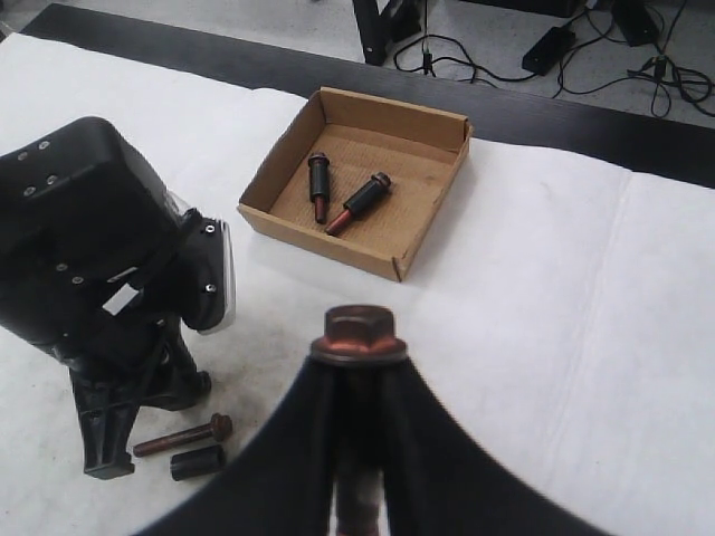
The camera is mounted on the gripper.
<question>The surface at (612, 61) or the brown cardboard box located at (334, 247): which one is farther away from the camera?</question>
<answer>The surface at (612, 61).</answer>
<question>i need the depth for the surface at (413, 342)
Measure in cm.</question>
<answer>About 41.8cm.</answer>
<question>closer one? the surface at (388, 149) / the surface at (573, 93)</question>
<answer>The surface at (388, 149).</answer>
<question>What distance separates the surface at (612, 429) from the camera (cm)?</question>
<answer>About 36.0cm.</answer>
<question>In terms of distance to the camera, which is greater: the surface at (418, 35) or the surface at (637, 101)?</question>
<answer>The surface at (418, 35).</answer>
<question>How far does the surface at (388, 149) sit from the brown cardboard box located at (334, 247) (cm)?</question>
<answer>About 13.5cm.</answer>
